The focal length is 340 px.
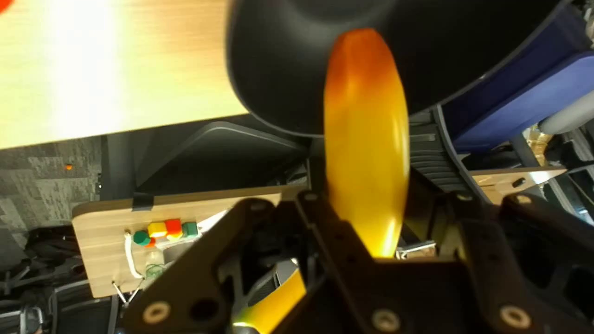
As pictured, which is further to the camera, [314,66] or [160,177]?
[160,177]

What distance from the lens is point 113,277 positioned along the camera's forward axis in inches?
56.94

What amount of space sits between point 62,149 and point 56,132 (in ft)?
5.811

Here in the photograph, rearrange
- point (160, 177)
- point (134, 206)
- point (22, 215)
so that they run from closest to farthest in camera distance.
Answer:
point (134, 206) → point (160, 177) → point (22, 215)

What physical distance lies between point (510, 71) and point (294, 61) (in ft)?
5.049

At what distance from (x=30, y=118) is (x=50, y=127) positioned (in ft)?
0.049

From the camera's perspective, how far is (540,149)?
9.201 feet

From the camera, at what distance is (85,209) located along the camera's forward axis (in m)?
0.807

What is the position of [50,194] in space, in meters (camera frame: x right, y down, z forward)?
(-1.521, 0.152, 2.086)

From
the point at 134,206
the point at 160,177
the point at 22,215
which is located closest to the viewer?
the point at 134,206

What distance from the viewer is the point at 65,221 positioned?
2.549 metres

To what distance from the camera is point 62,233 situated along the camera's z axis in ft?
9.093

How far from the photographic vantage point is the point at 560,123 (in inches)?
72.63

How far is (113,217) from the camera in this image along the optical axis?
0.869 metres

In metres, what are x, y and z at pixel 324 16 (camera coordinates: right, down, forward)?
(0.016, -0.097, 0.214)

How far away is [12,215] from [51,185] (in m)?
0.494

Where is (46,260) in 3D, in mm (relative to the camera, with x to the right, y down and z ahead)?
(-2240, 815, 3015)

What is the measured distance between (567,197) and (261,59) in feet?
12.581

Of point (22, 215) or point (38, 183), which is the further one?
point (22, 215)

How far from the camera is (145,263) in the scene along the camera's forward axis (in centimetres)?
129.6

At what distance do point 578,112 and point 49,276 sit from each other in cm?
443.2

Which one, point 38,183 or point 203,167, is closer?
point 203,167

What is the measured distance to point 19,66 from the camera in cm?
19.4
